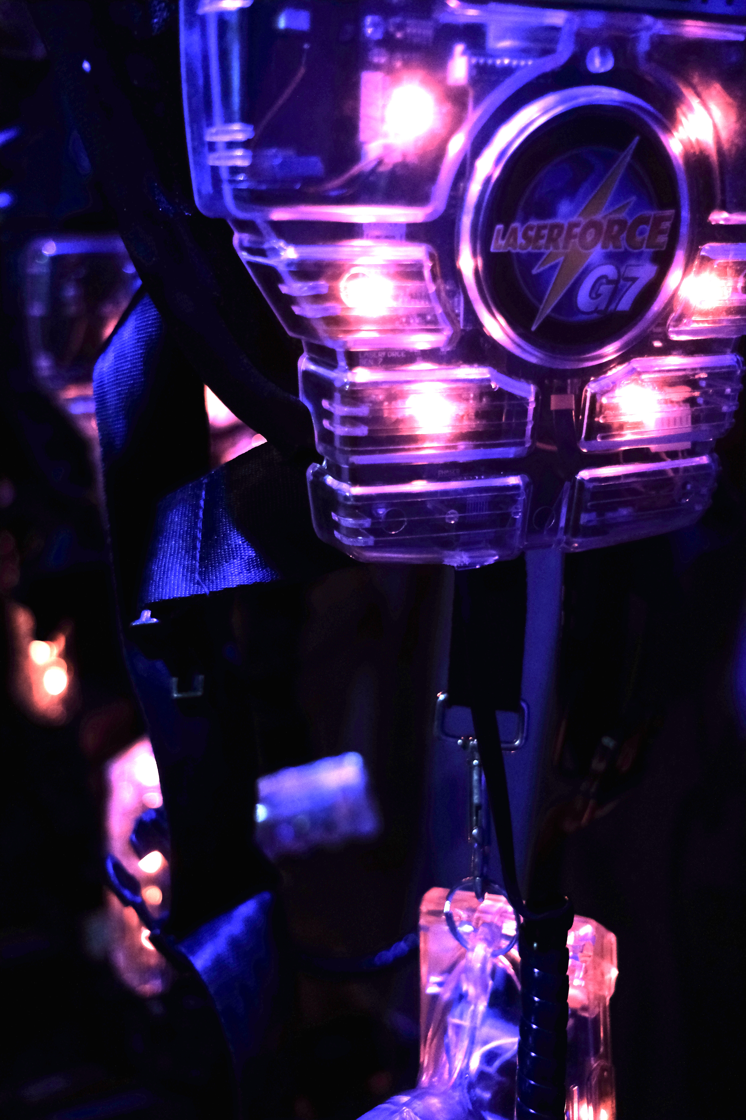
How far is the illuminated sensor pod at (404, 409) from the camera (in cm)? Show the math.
Edges: (300, 389), (535, 404)
Real size ≈ 7.6 cm
Size in the image = √((535 - 300)² + (404 - 389)²) = 235 px
Focal length ≈ 1090 px
Distance from the camera = focal length · real size / size in the image = 1090 · 7.6 / 235 = 35.3 cm
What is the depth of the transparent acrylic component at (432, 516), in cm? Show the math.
Edges: (311, 512), (526, 523)
Real size ≈ 7.2 cm
Size in the image = √((526 - 311)² + (523 - 512)²) = 215 px
Distance from the camera = focal length · real size / size in the image = 1090 · 7.2 / 215 = 36.5 cm
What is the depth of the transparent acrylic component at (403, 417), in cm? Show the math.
Edges: (300, 390), (535, 405)
Real size ≈ 7.6 cm
Size in the image = √((535 - 300)² + (405 - 390)²) = 235 px
Distance from the camera = focal length · real size / size in the image = 1090 · 7.6 / 235 = 35.3 cm
